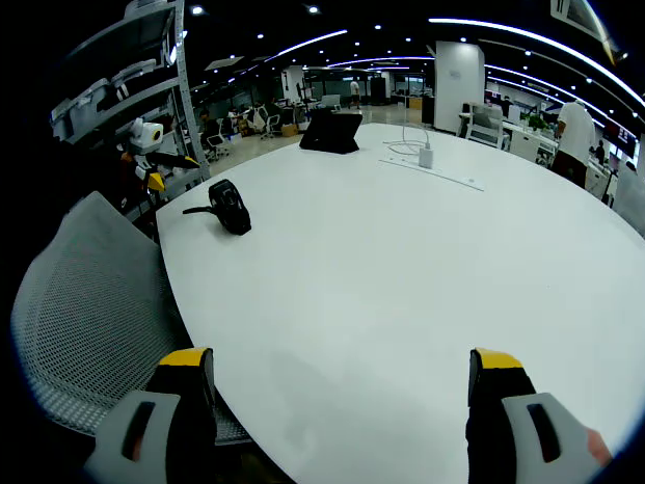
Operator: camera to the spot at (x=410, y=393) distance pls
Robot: From the lens, the spot at (x=410, y=393) is about 14.8 cm away.
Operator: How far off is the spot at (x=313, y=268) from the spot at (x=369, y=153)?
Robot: The real-world distance between the spot at (x=369, y=153) and the spot at (x=313, y=268) is approximately 50.7 cm.
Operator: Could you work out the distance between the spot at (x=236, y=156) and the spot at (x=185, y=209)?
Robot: The distance of the spot at (x=236, y=156) from the spot at (x=185, y=209) is about 391.0 cm.
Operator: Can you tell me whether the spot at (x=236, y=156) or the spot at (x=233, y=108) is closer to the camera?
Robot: In this photo, of the spot at (x=236, y=156) and the spot at (x=233, y=108), the one closer to the camera is the spot at (x=236, y=156).
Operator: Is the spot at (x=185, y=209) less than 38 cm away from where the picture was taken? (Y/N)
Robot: N
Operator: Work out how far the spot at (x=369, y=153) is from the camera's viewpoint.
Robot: The depth of the spot at (x=369, y=153) is 64.8 cm.
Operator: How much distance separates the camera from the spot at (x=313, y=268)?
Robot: The spot at (x=313, y=268) sits 28.6 cm from the camera.
